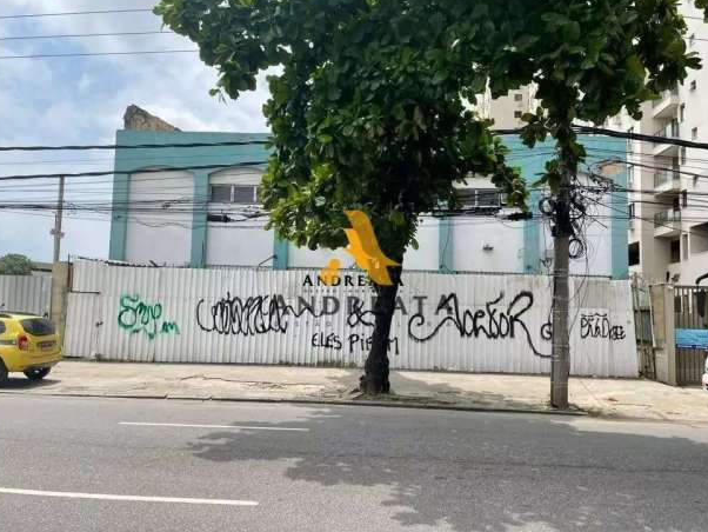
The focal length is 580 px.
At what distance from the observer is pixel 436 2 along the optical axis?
6331 mm

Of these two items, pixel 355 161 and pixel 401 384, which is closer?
pixel 355 161

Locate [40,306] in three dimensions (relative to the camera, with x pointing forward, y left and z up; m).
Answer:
(17.02, 9.16, -1.19)

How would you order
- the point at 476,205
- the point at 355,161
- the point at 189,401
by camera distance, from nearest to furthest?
the point at 355,161 → the point at 189,401 → the point at 476,205

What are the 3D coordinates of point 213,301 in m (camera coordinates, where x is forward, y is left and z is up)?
(16.07, 3.89, -0.99)

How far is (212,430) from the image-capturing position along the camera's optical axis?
795 cm

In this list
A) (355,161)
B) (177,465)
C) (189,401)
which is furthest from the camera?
(189,401)

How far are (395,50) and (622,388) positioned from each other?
10107 millimetres

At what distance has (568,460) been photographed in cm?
661

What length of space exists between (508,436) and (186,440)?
4360mm

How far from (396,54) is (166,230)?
18973 mm

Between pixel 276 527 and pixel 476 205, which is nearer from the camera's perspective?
pixel 276 527

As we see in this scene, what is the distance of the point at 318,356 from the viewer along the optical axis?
15717 mm

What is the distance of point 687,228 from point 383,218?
1345 inches

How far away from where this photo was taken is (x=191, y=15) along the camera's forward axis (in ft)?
22.5

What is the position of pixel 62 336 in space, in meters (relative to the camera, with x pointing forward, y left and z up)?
(16.22, 8.11, -1.95)

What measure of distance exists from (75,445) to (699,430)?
29.8ft

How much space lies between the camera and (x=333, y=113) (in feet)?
24.7

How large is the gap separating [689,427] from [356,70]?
7.76 metres

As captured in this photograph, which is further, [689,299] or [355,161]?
[689,299]

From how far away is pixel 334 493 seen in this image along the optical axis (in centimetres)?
519

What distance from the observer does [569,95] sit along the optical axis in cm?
629

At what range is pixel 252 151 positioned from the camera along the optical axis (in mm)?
23941
